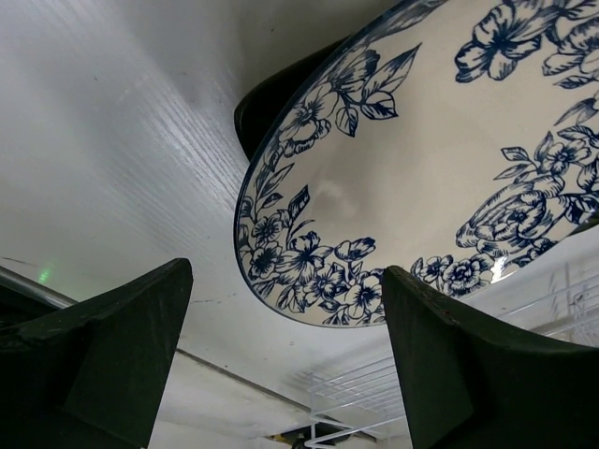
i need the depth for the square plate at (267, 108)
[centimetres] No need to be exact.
About 16 centimetres.
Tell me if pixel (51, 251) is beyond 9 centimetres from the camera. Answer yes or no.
Yes.
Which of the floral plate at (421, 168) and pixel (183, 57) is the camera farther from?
The floral plate at (421, 168).
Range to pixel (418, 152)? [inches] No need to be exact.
About 7 inches.
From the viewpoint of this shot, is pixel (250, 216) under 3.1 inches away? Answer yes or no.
No.
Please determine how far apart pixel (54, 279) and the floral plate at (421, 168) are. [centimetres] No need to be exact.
About 23 centimetres.
